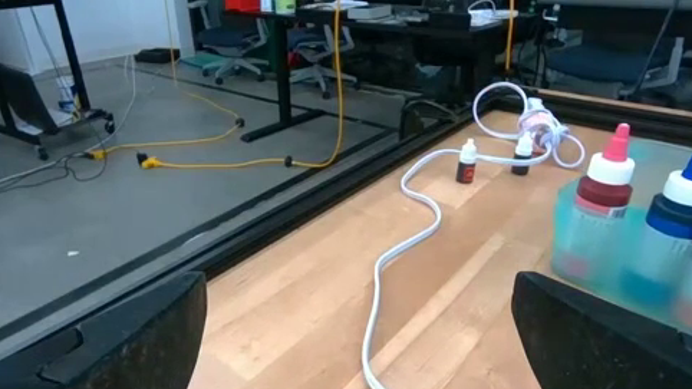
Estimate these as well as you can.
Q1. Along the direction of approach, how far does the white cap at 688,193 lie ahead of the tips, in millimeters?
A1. 190 millimeters

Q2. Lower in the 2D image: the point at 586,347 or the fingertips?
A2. The point at 586,347

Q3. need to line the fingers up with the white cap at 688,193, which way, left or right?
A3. Right

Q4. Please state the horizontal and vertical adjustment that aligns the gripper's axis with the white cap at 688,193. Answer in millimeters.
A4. Right: 228 millimeters; down: 33 millimeters

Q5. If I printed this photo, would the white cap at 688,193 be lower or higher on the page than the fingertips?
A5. Higher

